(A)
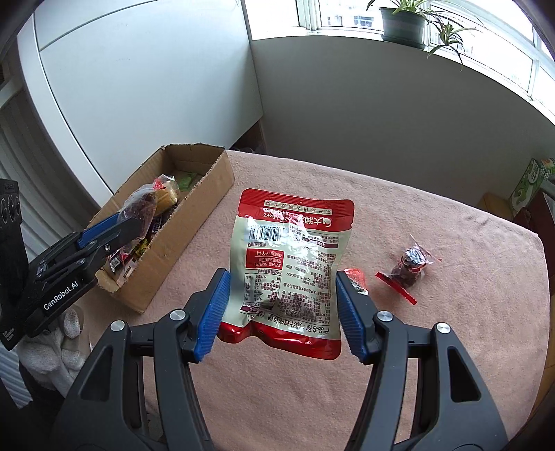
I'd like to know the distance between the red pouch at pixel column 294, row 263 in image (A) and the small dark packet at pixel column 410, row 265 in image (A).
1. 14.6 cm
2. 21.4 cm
1
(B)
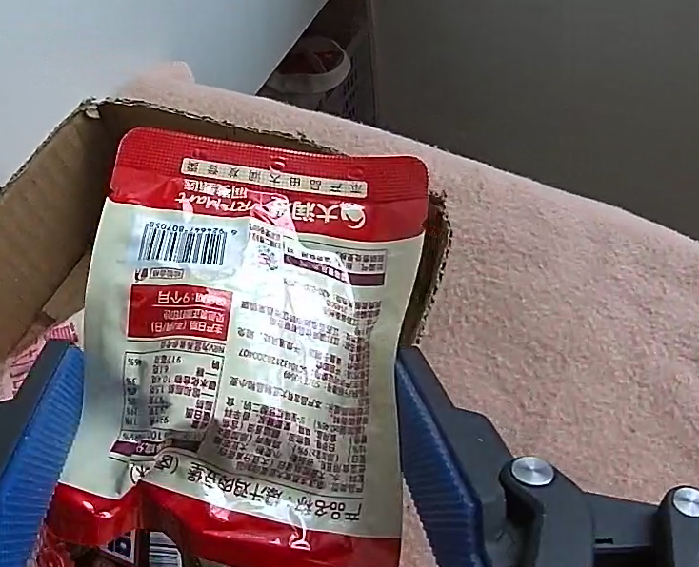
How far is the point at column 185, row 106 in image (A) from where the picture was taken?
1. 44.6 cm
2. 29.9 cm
1
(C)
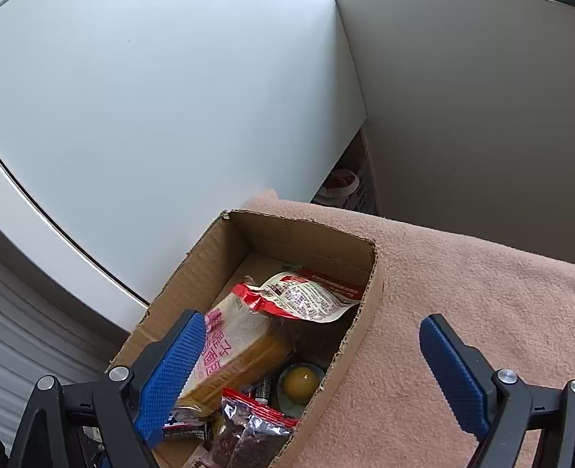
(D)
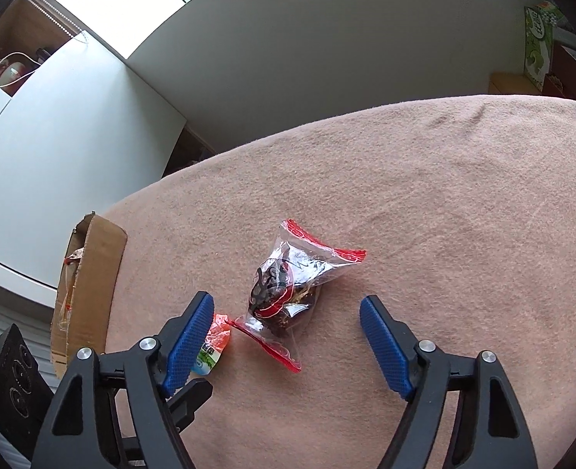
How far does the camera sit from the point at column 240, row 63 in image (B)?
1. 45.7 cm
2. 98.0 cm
1
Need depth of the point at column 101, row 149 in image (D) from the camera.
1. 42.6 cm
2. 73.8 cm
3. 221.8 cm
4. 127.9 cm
1
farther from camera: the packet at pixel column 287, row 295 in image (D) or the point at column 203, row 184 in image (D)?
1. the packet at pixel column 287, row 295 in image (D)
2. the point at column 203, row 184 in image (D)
2
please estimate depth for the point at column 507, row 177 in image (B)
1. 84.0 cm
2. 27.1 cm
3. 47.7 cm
2
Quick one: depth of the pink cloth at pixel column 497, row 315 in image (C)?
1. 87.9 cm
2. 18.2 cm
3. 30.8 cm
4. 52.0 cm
2
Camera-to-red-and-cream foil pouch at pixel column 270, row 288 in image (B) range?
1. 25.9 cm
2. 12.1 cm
2
